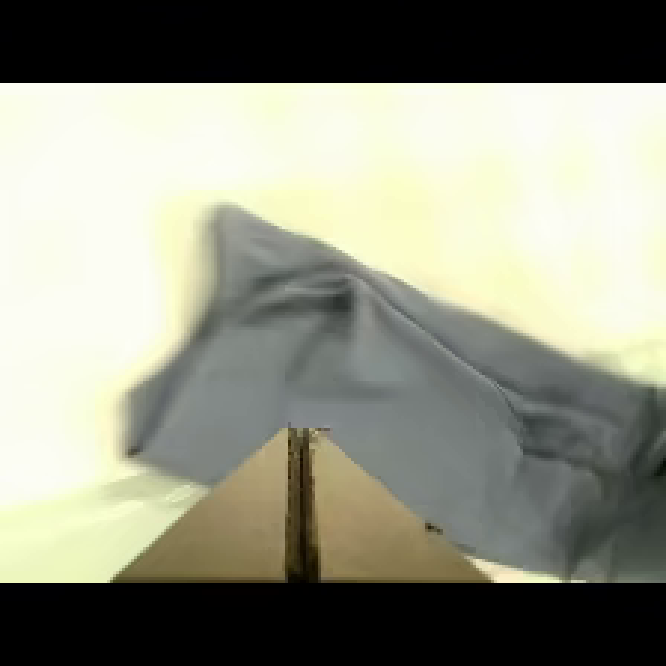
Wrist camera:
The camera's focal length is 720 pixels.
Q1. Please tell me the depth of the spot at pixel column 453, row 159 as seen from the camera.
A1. 50.1 centimetres.

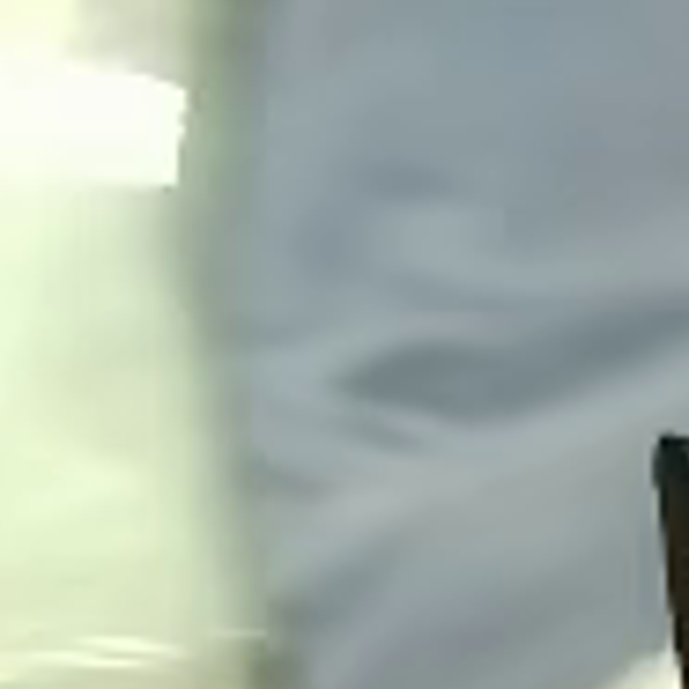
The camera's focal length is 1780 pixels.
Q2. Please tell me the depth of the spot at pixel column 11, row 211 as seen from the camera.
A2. 20.7 centimetres.

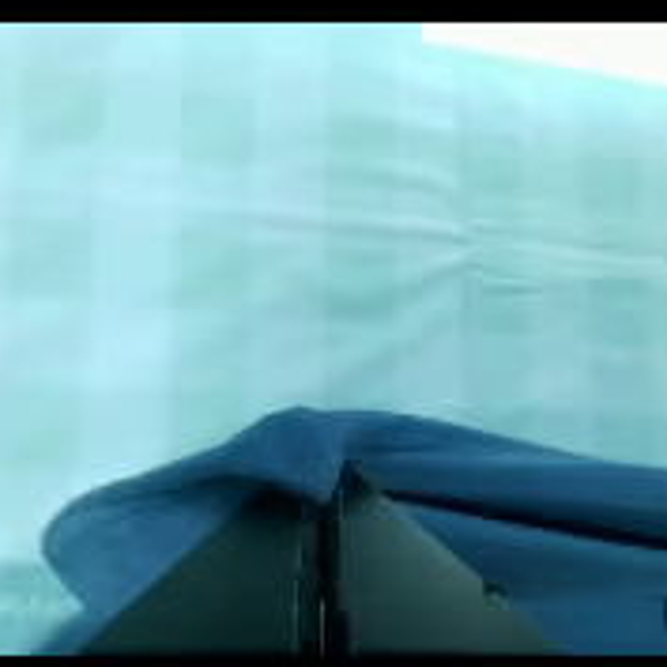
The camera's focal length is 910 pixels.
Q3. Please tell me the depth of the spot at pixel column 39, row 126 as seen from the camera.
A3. 44.6 centimetres.

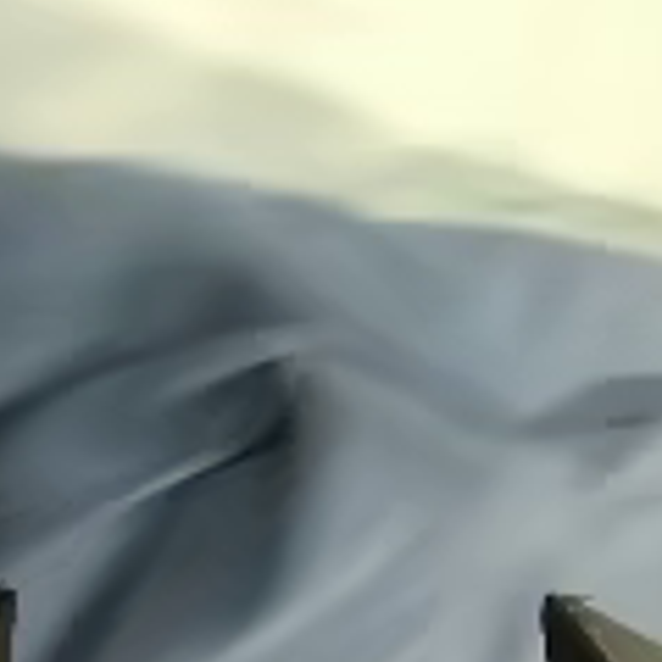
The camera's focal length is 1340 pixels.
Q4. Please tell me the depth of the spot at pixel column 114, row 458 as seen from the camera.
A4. 24.0 centimetres.

